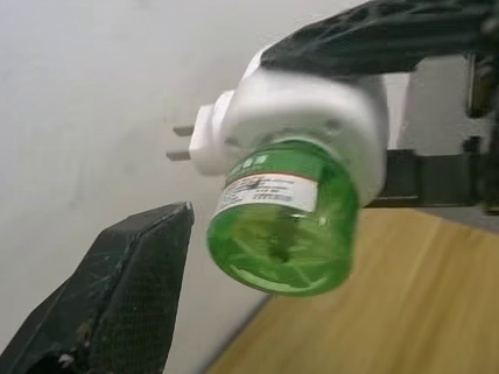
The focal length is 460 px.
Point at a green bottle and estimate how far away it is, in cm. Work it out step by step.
Position in the image: (251, 234)
Edge pixels: (274, 293), (293, 142)
Apparent size = sqrt((293 - 274)^2 + (293 - 142)^2) = 152 px
Actual size ≈ 4.2 cm
Depth = focal length * actual size / apparent size = 460 * 4.2 / 152 = 12.7 cm
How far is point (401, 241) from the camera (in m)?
0.494
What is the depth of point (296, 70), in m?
0.135
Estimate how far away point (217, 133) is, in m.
0.147
